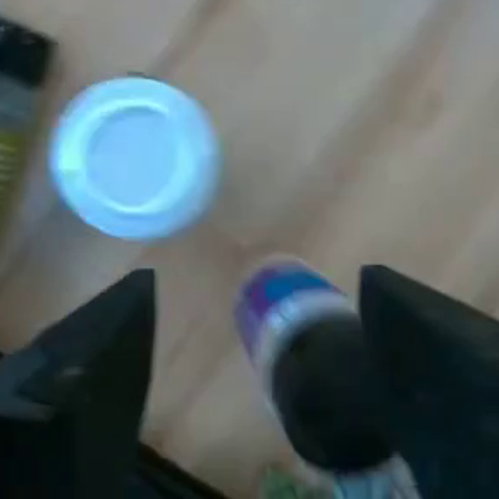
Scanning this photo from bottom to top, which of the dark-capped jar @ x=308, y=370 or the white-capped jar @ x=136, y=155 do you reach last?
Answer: The white-capped jar
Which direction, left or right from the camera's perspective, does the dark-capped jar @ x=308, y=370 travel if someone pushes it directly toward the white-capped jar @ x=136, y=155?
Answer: Left
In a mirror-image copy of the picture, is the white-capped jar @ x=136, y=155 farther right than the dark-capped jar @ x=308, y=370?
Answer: Yes
